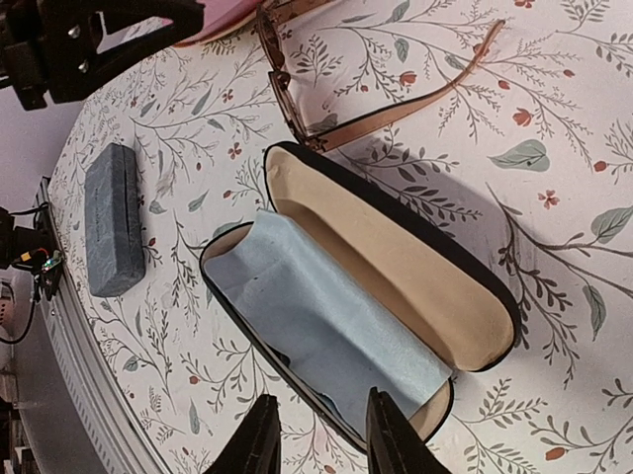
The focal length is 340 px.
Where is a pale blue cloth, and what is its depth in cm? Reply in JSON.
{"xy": [346, 346], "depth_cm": 16.3}
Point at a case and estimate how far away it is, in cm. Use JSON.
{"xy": [451, 301], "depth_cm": 12.6}
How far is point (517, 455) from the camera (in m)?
0.127
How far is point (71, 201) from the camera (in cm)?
42.2
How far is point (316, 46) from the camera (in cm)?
24.0
